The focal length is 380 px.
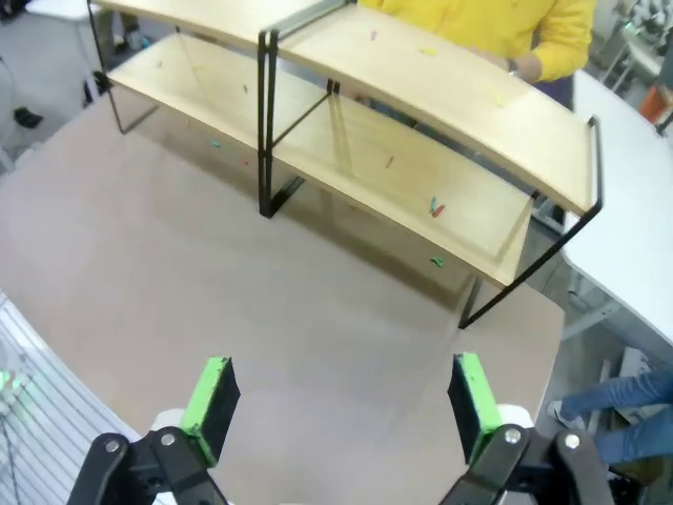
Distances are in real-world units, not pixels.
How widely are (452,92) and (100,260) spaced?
0.618 m

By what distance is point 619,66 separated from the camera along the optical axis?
3.240 m

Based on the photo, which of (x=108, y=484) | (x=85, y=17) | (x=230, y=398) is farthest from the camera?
(x=85, y=17)

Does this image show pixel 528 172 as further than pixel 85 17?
No

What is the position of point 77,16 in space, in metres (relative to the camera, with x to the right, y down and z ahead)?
(-1.034, -0.971, 1.024)

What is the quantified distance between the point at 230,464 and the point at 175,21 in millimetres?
623

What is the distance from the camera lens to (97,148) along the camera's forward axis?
69.9cm

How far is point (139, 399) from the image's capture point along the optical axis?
19.51 inches

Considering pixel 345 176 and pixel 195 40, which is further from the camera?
pixel 195 40

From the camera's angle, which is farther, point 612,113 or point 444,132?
point 612,113

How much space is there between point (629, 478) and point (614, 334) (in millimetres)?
801

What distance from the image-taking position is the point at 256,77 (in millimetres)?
629

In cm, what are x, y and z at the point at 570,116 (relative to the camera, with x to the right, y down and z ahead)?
(32.2, -19.9, 42.8)

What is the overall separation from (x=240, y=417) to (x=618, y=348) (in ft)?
6.591

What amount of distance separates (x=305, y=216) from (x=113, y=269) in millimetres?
363

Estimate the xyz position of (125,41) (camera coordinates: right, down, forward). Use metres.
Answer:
(-1.132, -1.172, 1.571)

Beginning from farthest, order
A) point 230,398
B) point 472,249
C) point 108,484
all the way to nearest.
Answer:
point 472,249 → point 230,398 → point 108,484

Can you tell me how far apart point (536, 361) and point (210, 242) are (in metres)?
0.630

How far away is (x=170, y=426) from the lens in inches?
3.56

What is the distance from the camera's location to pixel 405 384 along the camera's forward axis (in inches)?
22.52

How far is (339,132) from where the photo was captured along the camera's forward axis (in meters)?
0.580

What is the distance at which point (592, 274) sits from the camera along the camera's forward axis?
29.82 inches

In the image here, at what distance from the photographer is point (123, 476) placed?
0.075m
